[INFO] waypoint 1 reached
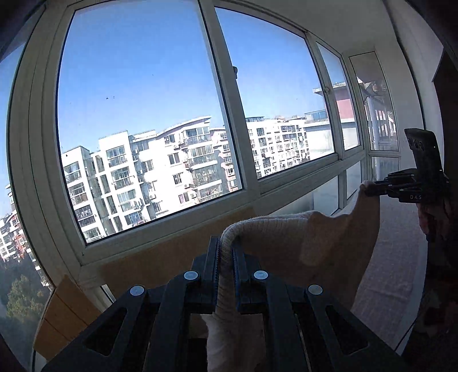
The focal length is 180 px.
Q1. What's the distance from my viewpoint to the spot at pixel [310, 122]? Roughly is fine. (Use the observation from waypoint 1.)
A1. The camera is 931 mm from the spot at pixel [310, 122].

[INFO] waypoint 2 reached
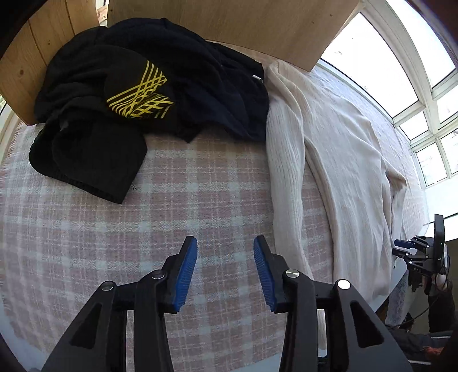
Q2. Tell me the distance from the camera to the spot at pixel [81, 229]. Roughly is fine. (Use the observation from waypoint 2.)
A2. Roughly 147 mm from the viewpoint.

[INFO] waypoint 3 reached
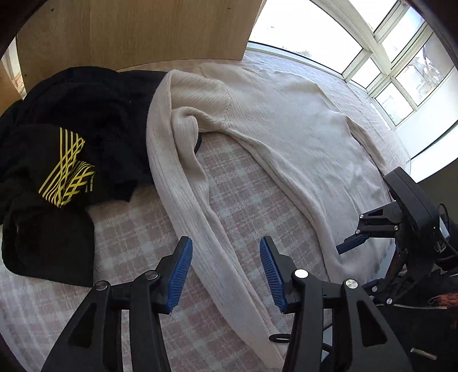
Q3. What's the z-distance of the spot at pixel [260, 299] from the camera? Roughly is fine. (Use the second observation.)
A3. Close to 187 mm.

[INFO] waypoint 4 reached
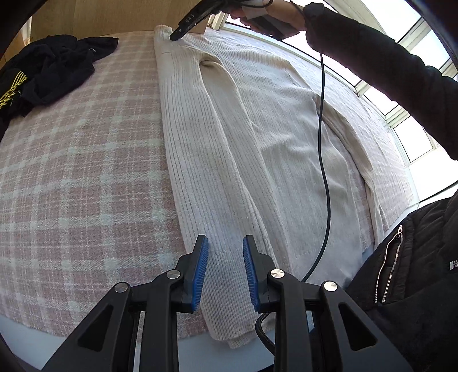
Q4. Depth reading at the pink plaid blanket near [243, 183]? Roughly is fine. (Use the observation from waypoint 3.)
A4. I'd estimate 241 mm.

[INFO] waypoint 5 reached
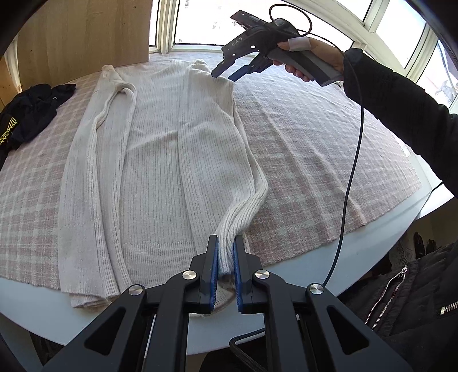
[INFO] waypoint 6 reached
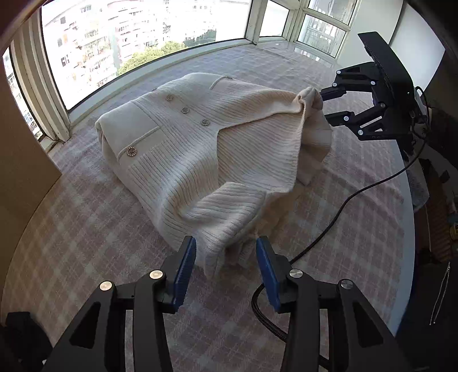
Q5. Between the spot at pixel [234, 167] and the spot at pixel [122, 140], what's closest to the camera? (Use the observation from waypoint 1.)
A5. The closer one is the spot at pixel [122, 140].

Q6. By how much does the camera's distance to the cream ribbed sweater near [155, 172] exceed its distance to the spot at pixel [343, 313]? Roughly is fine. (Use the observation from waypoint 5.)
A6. Approximately 165 mm.

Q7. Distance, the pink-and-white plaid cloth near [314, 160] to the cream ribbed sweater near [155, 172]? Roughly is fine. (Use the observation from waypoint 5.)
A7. ~272 mm

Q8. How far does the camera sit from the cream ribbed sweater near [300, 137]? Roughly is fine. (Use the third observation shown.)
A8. Approximately 328 mm.

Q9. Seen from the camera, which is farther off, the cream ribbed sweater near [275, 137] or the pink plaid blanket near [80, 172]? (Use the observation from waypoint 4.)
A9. The cream ribbed sweater, by depth.

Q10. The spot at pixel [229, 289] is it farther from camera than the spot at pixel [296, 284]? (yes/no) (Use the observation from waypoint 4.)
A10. yes

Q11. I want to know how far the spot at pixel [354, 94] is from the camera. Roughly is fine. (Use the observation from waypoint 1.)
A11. About 1275 mm.

